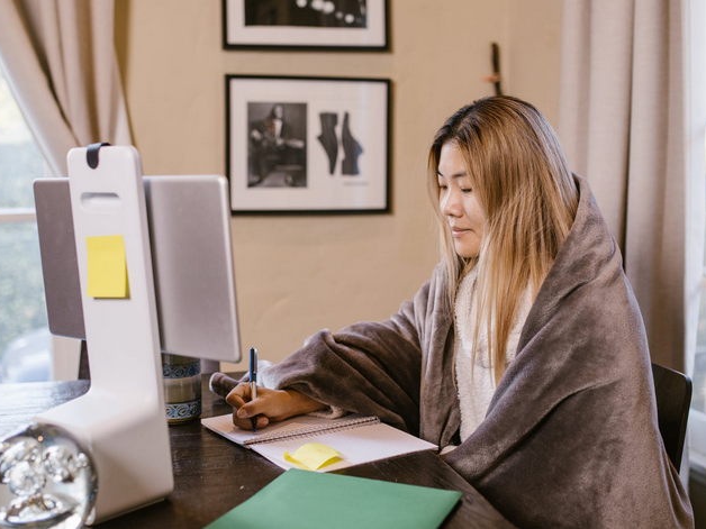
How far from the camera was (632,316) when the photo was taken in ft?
4.20

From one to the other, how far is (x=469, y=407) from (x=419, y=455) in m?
0.40

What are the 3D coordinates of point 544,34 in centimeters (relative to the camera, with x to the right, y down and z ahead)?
(70, -84, 256)

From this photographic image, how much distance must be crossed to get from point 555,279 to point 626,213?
727mm

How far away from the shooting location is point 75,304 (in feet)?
4.43

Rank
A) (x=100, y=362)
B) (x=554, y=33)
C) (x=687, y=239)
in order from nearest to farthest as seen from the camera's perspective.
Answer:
(x=100, y=362), (x=687, y=239), (x=554, y=33)

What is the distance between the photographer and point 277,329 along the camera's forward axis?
2.79m

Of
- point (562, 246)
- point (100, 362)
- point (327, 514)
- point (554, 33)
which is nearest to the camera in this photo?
point (327, 514)

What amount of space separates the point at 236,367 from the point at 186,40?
1.24 m

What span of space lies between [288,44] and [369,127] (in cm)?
44

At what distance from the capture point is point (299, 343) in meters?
2.80

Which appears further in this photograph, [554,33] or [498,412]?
[554,33]

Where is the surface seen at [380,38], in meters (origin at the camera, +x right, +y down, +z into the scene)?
(0.11, -0.88, 2.74)

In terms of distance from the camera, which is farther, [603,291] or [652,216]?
[652,216]

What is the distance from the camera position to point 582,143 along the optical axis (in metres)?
2.08

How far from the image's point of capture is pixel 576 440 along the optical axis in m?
1.24

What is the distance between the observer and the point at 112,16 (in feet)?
8.27

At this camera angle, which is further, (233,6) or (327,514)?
(233,6)

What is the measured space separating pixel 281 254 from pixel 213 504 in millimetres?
1793

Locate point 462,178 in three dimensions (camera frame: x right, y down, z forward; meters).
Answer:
(0.24, -0.19, 1.57)

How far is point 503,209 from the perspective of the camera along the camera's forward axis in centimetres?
148

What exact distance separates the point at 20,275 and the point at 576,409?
87.3 inches

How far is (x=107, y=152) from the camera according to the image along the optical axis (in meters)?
1.04
